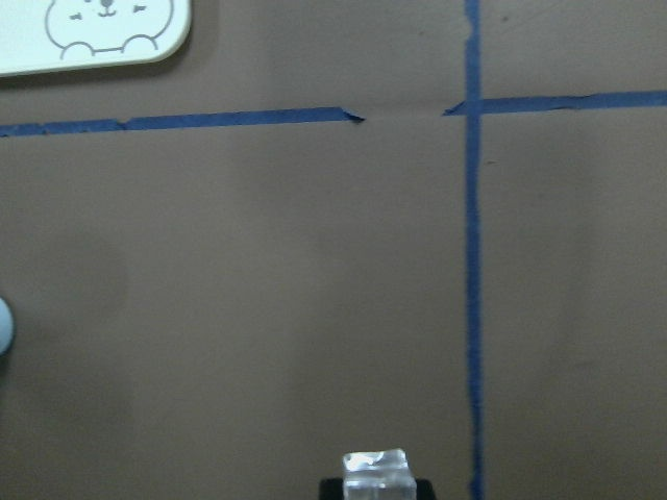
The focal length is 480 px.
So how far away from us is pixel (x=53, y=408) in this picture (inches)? 15 in
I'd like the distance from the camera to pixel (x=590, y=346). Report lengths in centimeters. 31 cm
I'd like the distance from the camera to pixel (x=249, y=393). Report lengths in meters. 0.36 m
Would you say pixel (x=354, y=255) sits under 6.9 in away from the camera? no
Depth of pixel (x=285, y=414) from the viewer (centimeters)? 35 cm
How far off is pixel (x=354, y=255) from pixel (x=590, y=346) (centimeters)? 16 cm
